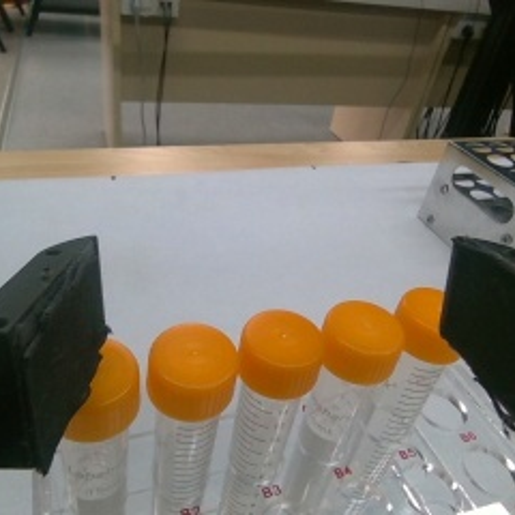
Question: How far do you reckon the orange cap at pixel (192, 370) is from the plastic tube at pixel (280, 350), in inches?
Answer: 0.9in

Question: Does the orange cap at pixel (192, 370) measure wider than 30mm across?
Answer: no

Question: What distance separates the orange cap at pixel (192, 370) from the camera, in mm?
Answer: 102mm

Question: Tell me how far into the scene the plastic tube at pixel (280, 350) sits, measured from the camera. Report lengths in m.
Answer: 0.110m

